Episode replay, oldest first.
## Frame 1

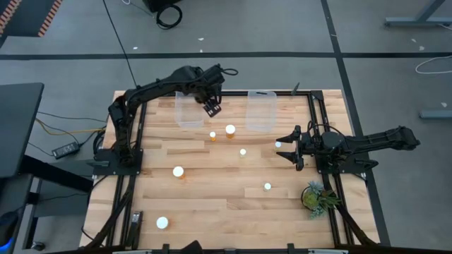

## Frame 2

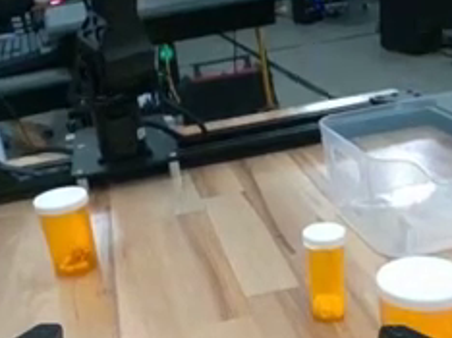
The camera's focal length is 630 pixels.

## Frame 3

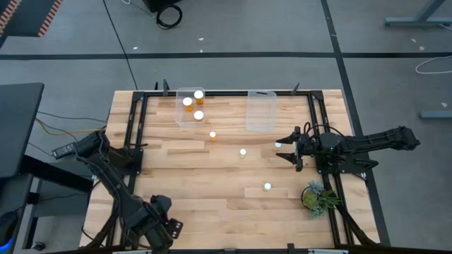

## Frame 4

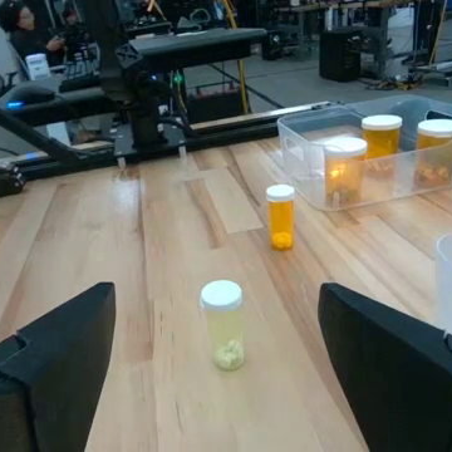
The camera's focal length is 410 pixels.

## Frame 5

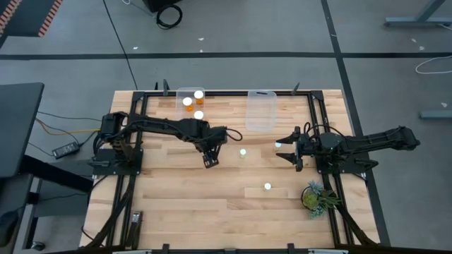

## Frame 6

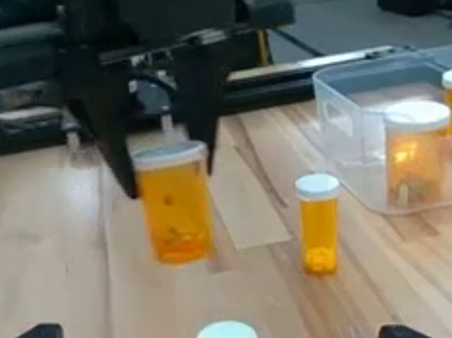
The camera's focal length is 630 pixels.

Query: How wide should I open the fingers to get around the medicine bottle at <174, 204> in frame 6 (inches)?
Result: around 1.5in
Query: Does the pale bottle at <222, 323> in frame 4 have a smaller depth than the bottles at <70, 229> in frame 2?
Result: yes
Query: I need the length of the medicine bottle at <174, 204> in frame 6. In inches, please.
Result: around 3.0in
